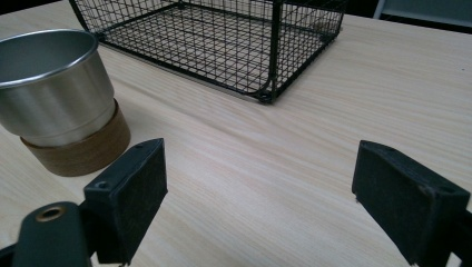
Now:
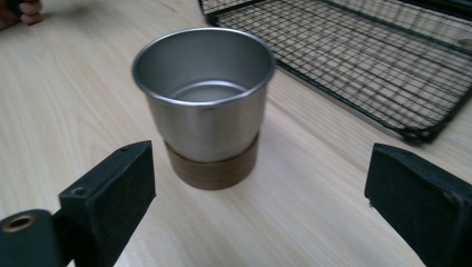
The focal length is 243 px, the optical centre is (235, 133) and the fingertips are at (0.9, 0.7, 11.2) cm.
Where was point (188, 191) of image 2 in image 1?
[59, 181]
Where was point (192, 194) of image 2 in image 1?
[63, 182]
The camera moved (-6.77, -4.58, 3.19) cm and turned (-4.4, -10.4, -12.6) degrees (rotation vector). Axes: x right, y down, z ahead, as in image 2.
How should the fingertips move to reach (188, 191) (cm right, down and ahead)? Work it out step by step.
Same point in image 1: (59, 181)
Lens distortion: small
Without the rotation = (59, 181) rotated by (4.4, 10.4, 12.6) degrees = (116, 127)
Shift in x = 116 - 188 = -72 px
Pixels from centre = 116 - 235 = -119 px
Depth = (focal length * move right - pixels from centre * move ahead) / shift = (243 * (-6.77) - (-119) * 3.19) / (-72) = (-1645.11 - (-379.61)) / (-72) = -1265.5 / (-72) = 17.6 cm
Right of the camera = (x - centre x) * depth / focal length = (188 - 235) * 17.6 / 243 = -3.4 cm
Down from the camera = (y - centre y) * depth / focal length = (191 - 133) * 17.6 / 243 = 4.2 cm
From the fingertips = (right, down, depth) - fingertips = (-3.4, 4.2, 17.6) - (0.9, 0.7, 11.2) = (-4.3, 3.5, 6.4) cm
Would closing now pinch that exact spot? no
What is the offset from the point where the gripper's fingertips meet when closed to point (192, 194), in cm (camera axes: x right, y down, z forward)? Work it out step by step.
Same point in image 1: (63, 182)
Lens distortion: small
Without the rotation = (63, 182) rotated by (4.4, 10.4, 12.6) degrees = (119, 129)
Shift in x = 119 - 192 = -73 px
Pixels from centre = 119 - 235 = -116 px
Depth = (focal length * move right - pixels from centre * move ahead) / shift = (243 * (-6.77) - (-116) * 3.19) / (-73) = (-1645.11 - (-370.04)) / (-73) = -1275.07 / (-73) = 17.5 cm
Right of the camera = (x - centre x) * depth / focal length = (192 - 235) * 17.5 / 243 = -3.1 cm
Down from the camera = (y - centre y) * depth / focal length = (194 - 133) * 17.5 / 243 = 4.4 cm
From the fingertips = (right, down, depth) - fingertips = (-3.1, 4.4, 17.5) - (0.9, 0.7, 11.2) = (-4.0, 3.7, 6.3) cm
Would closing now pinch that exact spot? no
